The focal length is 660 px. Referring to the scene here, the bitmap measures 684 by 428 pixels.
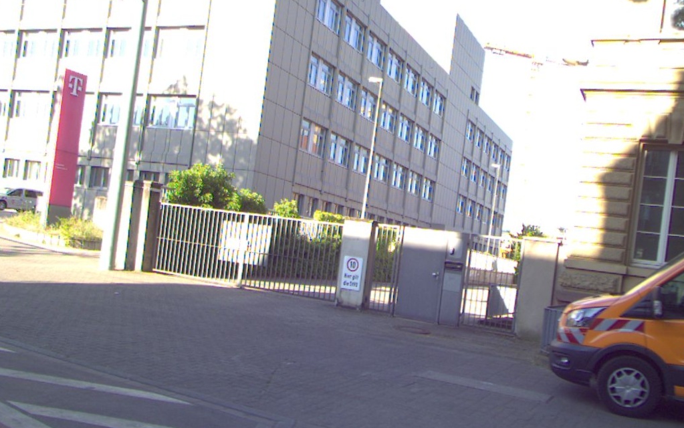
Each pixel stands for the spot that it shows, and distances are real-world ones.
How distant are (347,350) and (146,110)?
4115 centimetres

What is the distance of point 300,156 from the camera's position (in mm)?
48376

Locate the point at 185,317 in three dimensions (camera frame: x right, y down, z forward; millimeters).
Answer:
(-2691, 1736, 11407)

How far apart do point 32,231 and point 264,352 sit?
62.0ft

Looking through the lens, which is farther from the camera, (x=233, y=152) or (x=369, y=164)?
(x=369, y=164)

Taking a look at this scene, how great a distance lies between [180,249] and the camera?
20004 mm

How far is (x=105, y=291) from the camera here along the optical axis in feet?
45.3

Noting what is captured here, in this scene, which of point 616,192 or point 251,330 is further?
point 616,192

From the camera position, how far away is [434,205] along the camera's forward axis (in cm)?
7540

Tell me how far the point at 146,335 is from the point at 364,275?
6.77 m

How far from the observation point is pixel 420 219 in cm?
7161

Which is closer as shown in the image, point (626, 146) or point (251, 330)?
point (251, 330)

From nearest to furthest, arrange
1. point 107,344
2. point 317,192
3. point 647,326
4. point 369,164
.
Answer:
1. point 647,326
2. point 107,344
3. point 317,192
4. point 369,164

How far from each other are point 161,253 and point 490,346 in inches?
428

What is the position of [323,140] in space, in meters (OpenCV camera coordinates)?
(-1.39, -5.39, 51.49)

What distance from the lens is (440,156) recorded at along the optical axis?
75.7 m

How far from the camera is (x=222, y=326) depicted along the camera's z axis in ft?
35.9

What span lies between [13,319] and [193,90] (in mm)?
38312

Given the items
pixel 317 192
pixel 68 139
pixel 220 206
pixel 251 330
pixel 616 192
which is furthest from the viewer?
pixel 317 192

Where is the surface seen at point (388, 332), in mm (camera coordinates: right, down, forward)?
(867, 2154, 12267)

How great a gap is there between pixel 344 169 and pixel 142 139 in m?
16.0

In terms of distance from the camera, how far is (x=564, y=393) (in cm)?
836

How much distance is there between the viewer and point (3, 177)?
53849 millimetres
